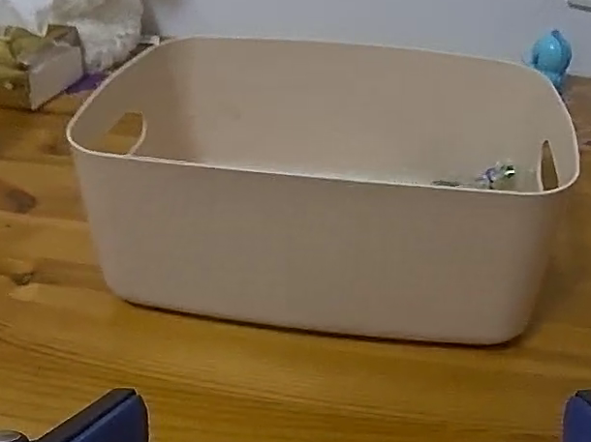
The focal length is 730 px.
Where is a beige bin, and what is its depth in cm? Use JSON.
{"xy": [275, 192], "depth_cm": 36.4}
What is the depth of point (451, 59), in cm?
52.4
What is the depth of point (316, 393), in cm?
39.7
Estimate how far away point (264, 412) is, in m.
0.383
